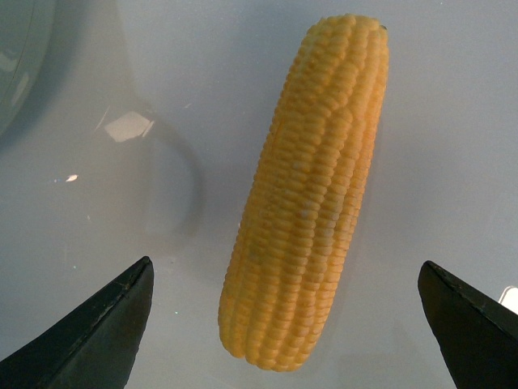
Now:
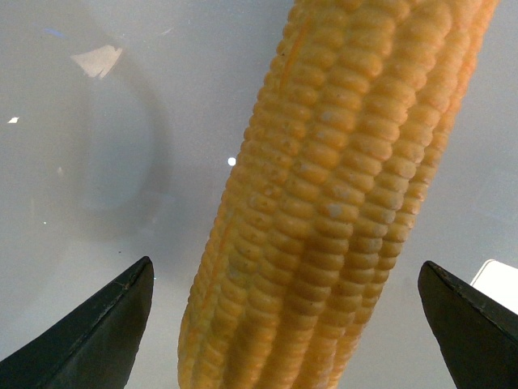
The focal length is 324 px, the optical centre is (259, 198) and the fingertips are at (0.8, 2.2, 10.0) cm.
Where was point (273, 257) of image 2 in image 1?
[274, 243]
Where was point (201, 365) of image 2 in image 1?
[236, 317]
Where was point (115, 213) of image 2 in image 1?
[168, 235]
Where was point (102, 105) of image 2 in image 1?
[157, 159]
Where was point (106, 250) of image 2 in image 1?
[162, 261]
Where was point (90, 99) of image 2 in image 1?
[150, 155]
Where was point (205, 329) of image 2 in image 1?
[236, 295]
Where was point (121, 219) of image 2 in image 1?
[173, 239]
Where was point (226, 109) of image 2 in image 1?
[241, 161]
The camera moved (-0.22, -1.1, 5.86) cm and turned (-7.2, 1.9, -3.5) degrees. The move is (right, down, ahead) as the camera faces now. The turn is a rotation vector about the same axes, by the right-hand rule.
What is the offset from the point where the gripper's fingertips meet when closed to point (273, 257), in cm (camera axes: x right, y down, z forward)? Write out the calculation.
Match in image 1: (274, 243)
Lens distortion: small
Without the rotation = (274, 243) rotated by (7.2, -1.9, 3.5) degrees = (262, 202)
Shift in y = 202 - 257 = -55 px
Pixels from centre = 202 - 198 = 4 px
Depth = (focal length * move down - pixels from centre * move ahead) / shift = (324 * (-1.1) - 4 * 5.86) / (-55) = (-356.4 - 23.44) / (-55) = -379.84 / (-55) = 6.9 cm
Right of the camera = (x - centre x) * depth / focal length = (273 - 259) * 6.9 / 324 = 0.3 cm
Down from the camera = (y - centre y) * depth / focal length = (257 - 198) * 6.9 / 324 = 1.3 cm
From the fingertips = (right, down, depth) - fingertips = (0.3, 1.3, 6.9) - (0.8, 2.2, 10.0) = (-0.5, -0.9, -3.1) cm
Would the fingertips close on that exact spot? no
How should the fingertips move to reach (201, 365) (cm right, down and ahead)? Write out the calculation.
Match in image 1: (236, 317)
Lens distortion: small
Without the rotation = (236, 317) rotated by (7.2, -1.9, 3.5) degrees = (220, 271)
Shift in y = 271 - 365 = -94 px
Pixels from centre = 271 - 198 = 73 px
Depth = (focal length * move down - pixels from centre * move ahead) / shift = (324 * (-1.1) - 73 * 5.86) / (-94) = (-356.4 - 427.78) / (-94) = -784.18 / (-94) = 8.3 cm
Right of the camera = (x - centre x) * depth / focal length = (201 - 259) * 8.3 / 324 = -1.5 cm
Down from the camera = (y - centre y) * depth / focal length = (365 - 198) * 8.3 / 324 = 4.3 cm
From the fingertips = (right, down, depth) - fingertips = (-1.5, 4.3, 8.3) - (0.8, 2.2, 10.0) = (-2.3, 2.1, -1.7) cm
Would the fingertips close on that exact spot? maybe
